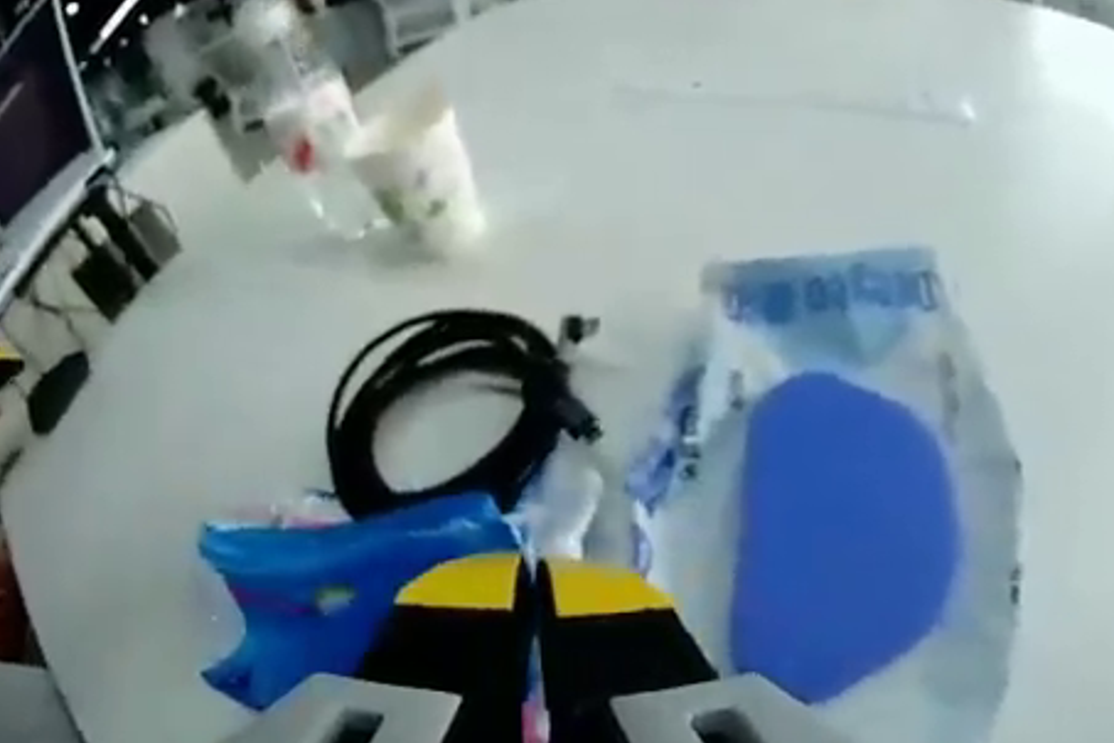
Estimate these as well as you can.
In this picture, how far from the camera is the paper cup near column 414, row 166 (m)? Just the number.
0.256
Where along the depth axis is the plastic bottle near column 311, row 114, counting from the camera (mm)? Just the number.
285
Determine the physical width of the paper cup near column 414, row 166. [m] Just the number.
0.054
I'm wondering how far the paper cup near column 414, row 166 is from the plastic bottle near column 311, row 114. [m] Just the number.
0.095
